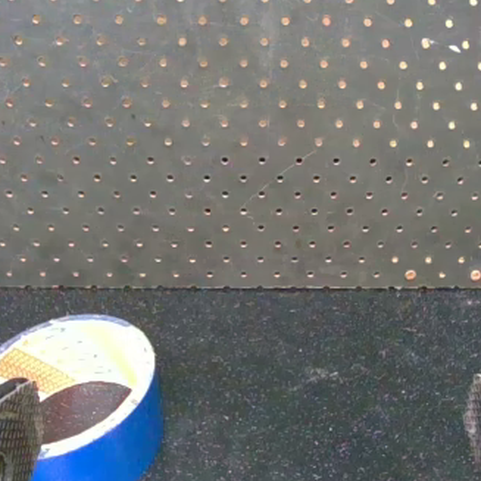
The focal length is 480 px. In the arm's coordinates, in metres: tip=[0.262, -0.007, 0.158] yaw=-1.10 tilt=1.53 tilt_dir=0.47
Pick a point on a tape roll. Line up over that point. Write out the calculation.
Tape roll: at (86, 356)
Going straight down, the gripper lands: below the image
Offset right in the image ~ -0.100 m
Offset up in the image ~ 0.136 m
Image right, in the arm's axes = (cos(yaw), sin(yaw)) = (cos(-1.10), sin(-1.10)) = (0.454, -0.891)
Image up, in the arm's axes = (-sin(yaw), cos(yaw)) = (0.891, 0.454)
Move = offset right * image right + offset up * image up = -0.100 * (0.454, -0.891) + 0.136 * (0.891, 0.454) = (0.076, 0.151) m
Target = tip + move = (0.262, -0.007) + (0.076, 0.151) = (0.338, 0.144) m
Distance to move = sqrt(0.076**2 + 0.151**2) = 0.169 m
Already lined up (within 0.02 m)? 0.169 >= 0.02, so no
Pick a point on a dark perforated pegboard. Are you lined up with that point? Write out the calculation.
Dark perforated pegboard: at (284, 127)
Going straight down, the gripper lands: below the image
Offset right in the image ~ 0.016 m
Offset up in the image ~ 0.251 m
Image right, in the arm's axes = (cos(yaw), sin(yaw)) = (cos(-1.10), sin(-1.10)) = (0.454, -0.891)
Image up, in the arm's axes = (-sin(yaw), cos(yaw)) = (0.891, 0.454)
Move = offset right * image right + offset up * image up = 0.016 * (0.454, -0.891) + 0.251 * (0.891, 0.454) = (0.231, 0.100) m
Target = tip + move = (0.262, -0.007) + (0.231, 0.100) = (0.493, 0.093) m
Distance to move = sqrt(0.231**2 + 0.100**2) = 0.252 m
Lined up (within 0.02 m)? 0.252 >= 0.02, so no
